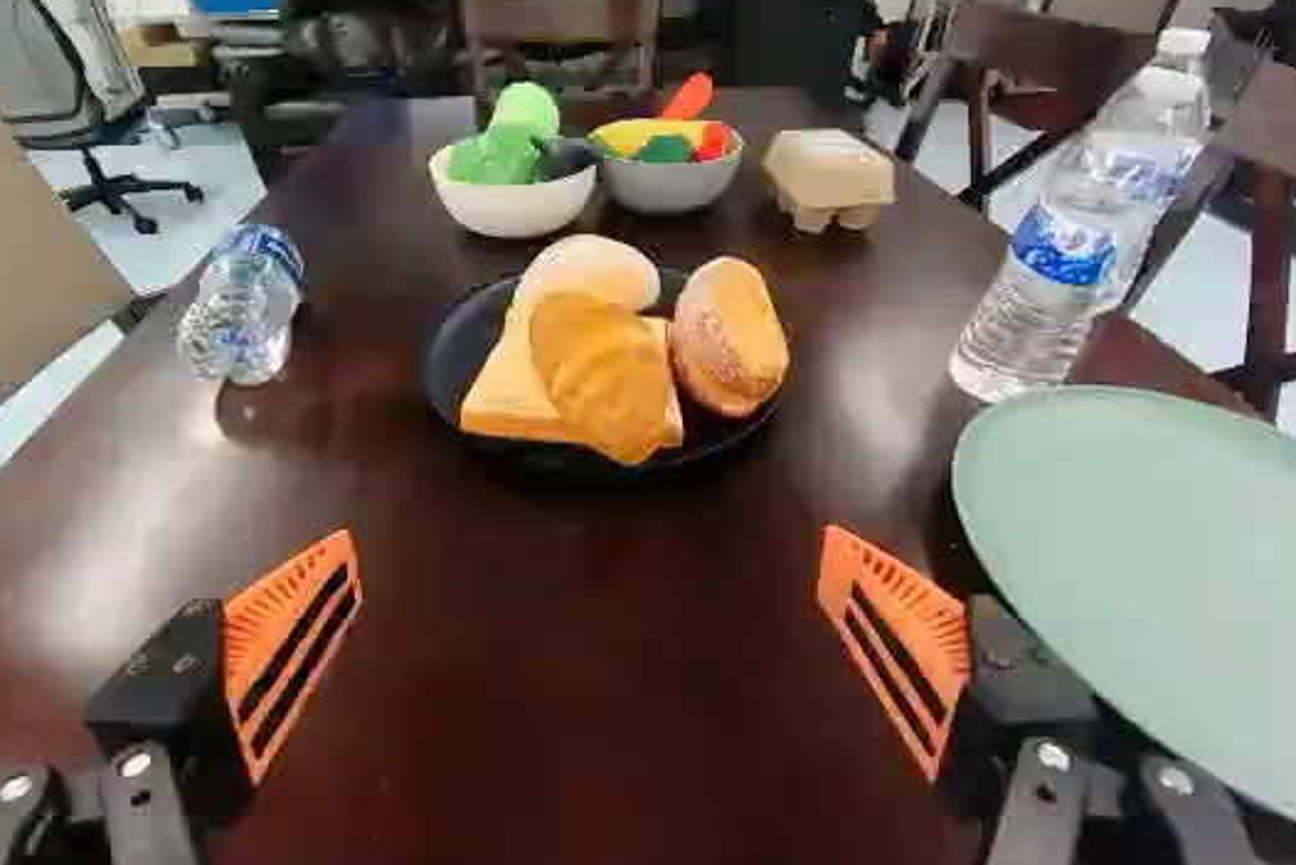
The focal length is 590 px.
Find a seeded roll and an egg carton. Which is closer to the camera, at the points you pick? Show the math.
Seeded roll: at (730, 338), depth: about 34.4 cm
Egg carton: at (829, 176), depth: about 55.6 cm
Comparison: 34.4 < 55.6
Closer to the camera: seeded roll
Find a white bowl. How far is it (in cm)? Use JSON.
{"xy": [511, 205], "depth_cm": 53.6}
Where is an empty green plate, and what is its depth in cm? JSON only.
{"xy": [1181, 555], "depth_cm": 28.2}
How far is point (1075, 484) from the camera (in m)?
0.316
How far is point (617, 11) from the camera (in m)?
0.992
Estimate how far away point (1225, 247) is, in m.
2.204
